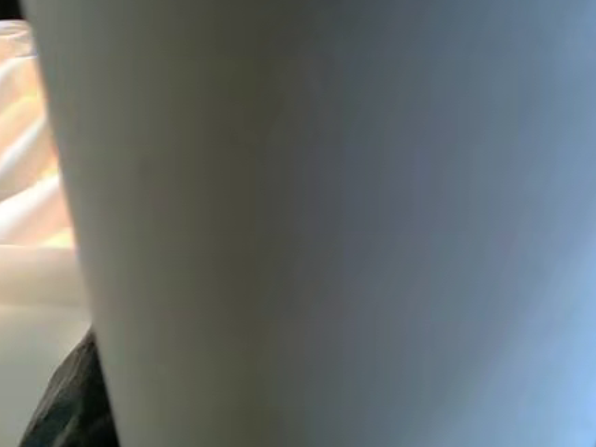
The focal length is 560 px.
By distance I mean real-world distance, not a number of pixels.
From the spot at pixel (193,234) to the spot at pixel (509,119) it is 3 centimeters.
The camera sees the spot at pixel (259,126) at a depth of 5 centimeters.
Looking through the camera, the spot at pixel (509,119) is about 5 centimeters away.
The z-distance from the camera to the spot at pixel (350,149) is 5 centimeters.
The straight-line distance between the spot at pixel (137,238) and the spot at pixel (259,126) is 2 centimeters.
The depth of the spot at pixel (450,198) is 5 centimeters.
